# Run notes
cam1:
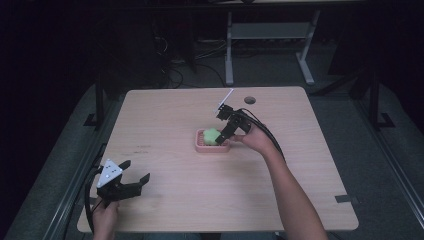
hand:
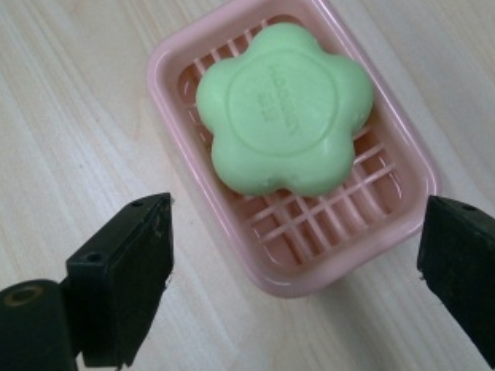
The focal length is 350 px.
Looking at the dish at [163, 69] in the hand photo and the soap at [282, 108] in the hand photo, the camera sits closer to the soap.
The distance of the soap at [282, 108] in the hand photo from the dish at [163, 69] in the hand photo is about 6.0 centimetres.
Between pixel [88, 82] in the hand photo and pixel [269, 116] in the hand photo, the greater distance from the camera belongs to pixel [88, 82] in the hand photo.
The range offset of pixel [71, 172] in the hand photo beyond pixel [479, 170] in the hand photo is 2.8 centimetres.
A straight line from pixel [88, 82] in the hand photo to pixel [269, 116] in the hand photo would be 11.9 centimetres long.
